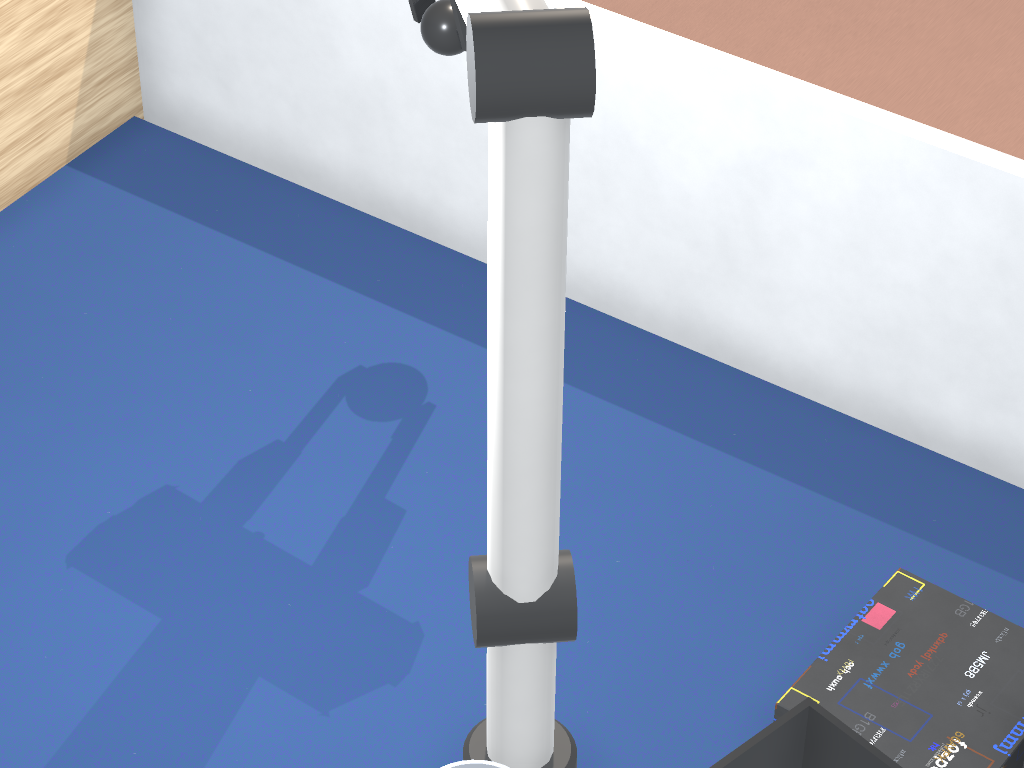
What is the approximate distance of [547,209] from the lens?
136.8cm

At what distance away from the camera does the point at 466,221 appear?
2.138 m

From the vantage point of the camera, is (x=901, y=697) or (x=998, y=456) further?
(x=998, y=456)

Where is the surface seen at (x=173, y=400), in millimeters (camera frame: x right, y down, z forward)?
(-262, 13, 1985)

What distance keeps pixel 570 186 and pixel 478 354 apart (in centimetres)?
15.3

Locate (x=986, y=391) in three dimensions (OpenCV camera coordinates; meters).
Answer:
(0.353, 0.006, 1.913)

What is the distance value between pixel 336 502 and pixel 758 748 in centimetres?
45.5

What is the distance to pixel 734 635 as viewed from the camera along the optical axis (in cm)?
179.7

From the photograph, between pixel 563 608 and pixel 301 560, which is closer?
pixel 563 608

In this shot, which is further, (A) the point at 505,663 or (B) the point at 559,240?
(A) the point at 505,663

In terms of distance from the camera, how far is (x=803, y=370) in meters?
2.009

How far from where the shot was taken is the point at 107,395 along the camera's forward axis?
198.8cm

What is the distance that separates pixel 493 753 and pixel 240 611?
0.251 m

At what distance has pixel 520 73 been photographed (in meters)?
1.304

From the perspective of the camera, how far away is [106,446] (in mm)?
1943

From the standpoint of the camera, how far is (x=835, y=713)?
1.684 metres

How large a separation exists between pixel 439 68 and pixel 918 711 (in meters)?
0.680

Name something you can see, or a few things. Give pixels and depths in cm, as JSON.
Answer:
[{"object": "ball", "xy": [440, 29], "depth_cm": 191.8}]
